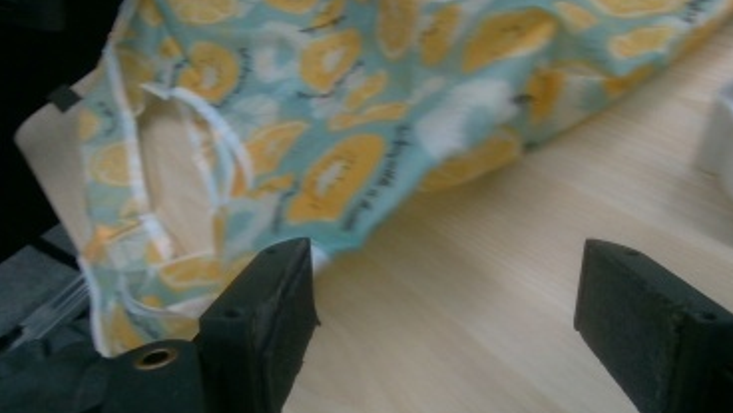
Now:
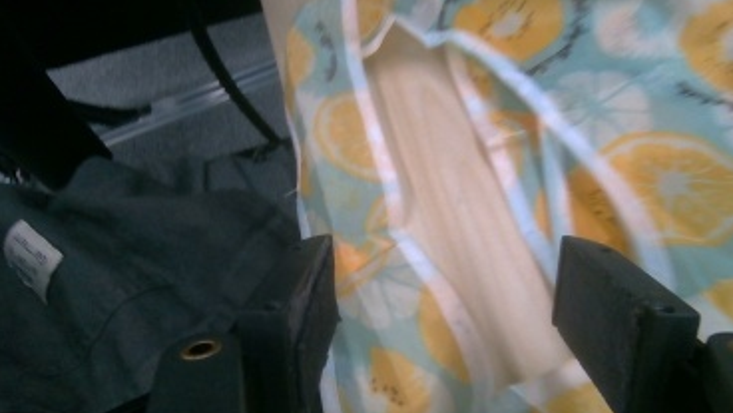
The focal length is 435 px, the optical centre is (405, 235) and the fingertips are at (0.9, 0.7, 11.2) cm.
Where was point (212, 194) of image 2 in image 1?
[51, 356]
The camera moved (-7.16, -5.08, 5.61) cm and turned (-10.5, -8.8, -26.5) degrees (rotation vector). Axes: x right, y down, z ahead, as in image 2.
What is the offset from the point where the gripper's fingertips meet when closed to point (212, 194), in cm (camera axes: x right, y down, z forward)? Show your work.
Match in image 1: (51, 356)
Lens distortion: small
With the camera's turn undone = (51, 356) rotated by (10.5, 8.8, 26.5) degrees = (152, 131)
Parallax in y = 131 - 194 = -63 px
Pixels from centre = 131 - 235 = -104 px
Depth = (focal length * move down - pixels from centre * move ahead) / parallax = (435 * (-5.08) - (-104) * 5.61) / (-63) = (-2209.8 - (-583.44)) / (-63) = -1626.36 / (-63) = 25.8 cm
Right of the camera = (x - centre x) * depth / focal length = (212 - 405) * 25.8 / 435 = -11.4 cm
Down from the camera = (y - centre y) * depth / focal length = (194 - 235) * 25.8 / 435 = -2.4 cm
Offset = (right, down, depth) - fingertips = (-11.4, -2.4, 25.8) - (0.9, 0.7, 11.2) = (-12.3, -3.1, 14.6) cm
Would the fingertips close on that exact spot? no
